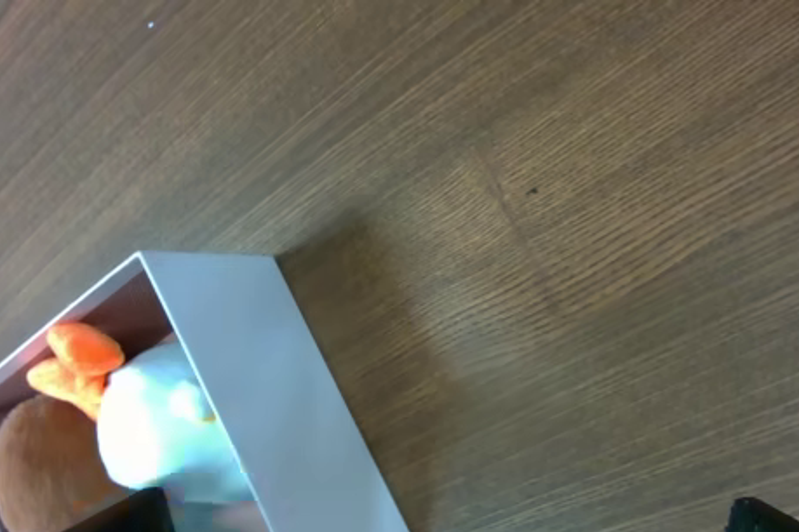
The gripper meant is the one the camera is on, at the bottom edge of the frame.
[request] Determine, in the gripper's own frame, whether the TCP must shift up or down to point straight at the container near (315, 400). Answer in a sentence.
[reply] In gripper coordinates, the vertical direction toward the container near (315, 400) is down.
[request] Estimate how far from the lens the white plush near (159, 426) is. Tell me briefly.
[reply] Roughly 0.278 meters from the viewpoint.
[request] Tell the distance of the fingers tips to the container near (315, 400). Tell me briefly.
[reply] approx 0.216 meters
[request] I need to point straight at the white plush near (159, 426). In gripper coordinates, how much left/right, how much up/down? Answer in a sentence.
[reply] The gripper should go 0.149 meters to the left and 0.096 meters down.
